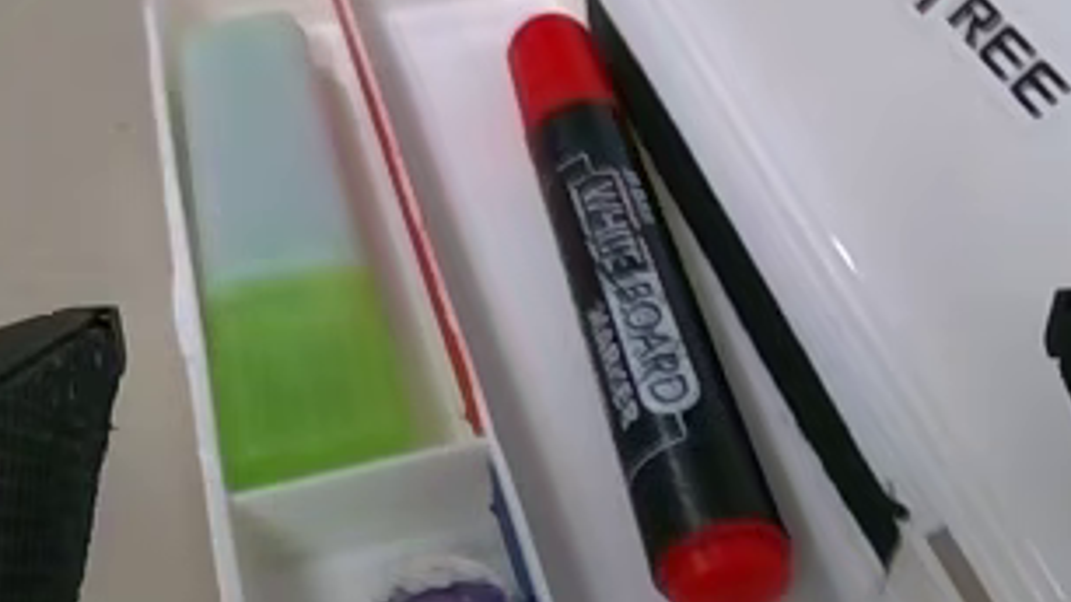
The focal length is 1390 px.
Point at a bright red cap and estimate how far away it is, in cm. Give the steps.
Pixel: (722, 572)
Opposite edges: (670, 600), (786, 542)
Apparent size = √((786 − 670)² + (600 − 542)²) = 130 px
Physical size ≈ 1.4 cm
Distance = focal length × physical size ÷ apparent size = 1390 × 1.4 ÷ 130 = 15.0 cm
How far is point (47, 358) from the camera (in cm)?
8.7
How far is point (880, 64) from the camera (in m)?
0.175
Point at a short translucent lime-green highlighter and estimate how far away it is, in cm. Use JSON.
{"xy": [302, 355], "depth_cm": 18.0}
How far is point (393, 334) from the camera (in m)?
0.193
